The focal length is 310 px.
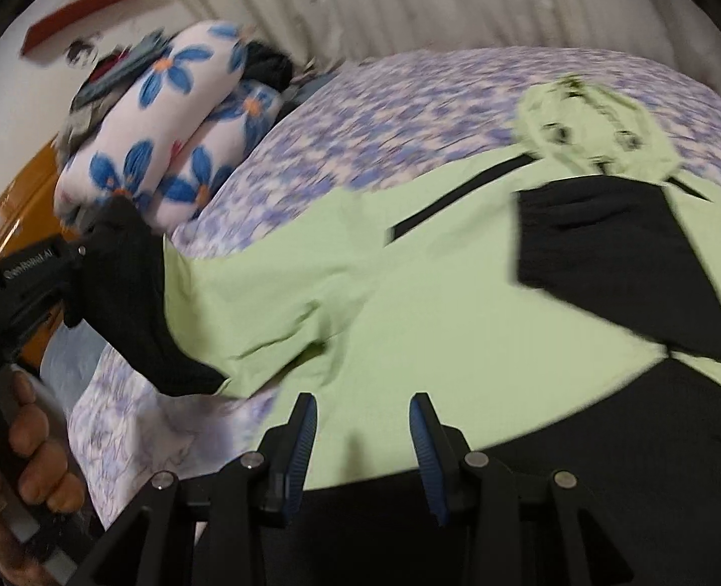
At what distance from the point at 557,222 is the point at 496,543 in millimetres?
253

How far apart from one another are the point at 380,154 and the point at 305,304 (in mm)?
318

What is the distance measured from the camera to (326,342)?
0.222m

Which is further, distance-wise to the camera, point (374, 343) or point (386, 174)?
point (386, 174)

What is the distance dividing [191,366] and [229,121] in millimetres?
687

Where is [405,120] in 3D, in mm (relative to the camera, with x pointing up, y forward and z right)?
(313, 488, 80)

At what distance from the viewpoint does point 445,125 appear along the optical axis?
1.418 feet

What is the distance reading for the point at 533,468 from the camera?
0.126 m

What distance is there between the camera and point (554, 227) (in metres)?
0.220

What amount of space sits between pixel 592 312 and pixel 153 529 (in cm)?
24.9

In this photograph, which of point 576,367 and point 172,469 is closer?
point 576,367

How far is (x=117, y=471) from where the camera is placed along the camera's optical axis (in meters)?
0.208

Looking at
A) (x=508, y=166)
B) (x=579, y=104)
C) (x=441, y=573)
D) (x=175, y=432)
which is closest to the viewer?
(x=441, y=573)

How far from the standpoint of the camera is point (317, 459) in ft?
0.572

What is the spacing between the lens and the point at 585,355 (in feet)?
0.508

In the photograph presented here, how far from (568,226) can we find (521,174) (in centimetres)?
8.8

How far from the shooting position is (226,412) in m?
0.231

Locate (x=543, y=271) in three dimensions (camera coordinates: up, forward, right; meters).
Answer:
(0.018, 0.200, 0.136)

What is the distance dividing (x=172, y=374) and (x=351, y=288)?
0.528 feet

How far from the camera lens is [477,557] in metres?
0.040

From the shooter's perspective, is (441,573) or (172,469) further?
(172,469)

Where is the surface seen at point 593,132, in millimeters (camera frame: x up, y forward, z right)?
(228, 284, 310)

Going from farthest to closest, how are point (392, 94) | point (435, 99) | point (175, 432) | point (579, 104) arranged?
point (392, 94) → point (435, 99) → point (579, 104) → point (175, 432)
